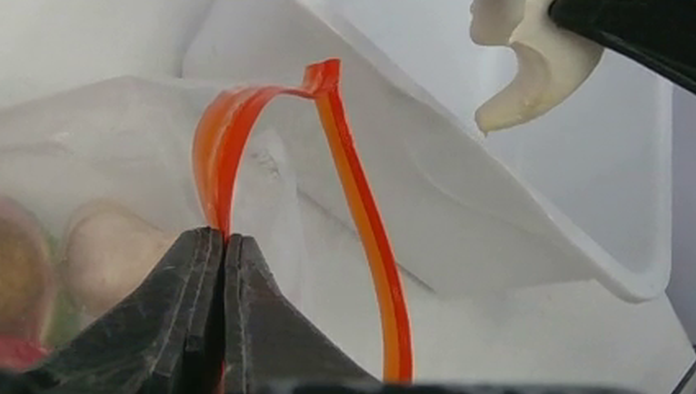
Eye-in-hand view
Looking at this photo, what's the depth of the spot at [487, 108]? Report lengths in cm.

Around 26.0cm.

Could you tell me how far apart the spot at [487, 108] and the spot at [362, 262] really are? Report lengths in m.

Approximately 0.237m.

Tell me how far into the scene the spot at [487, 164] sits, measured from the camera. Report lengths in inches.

Approximately 14.3in.

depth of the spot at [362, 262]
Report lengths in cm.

It's about 48.1cm away.

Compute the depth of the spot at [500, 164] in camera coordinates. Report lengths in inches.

Maybe 14.2in.

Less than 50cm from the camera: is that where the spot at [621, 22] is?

Yep

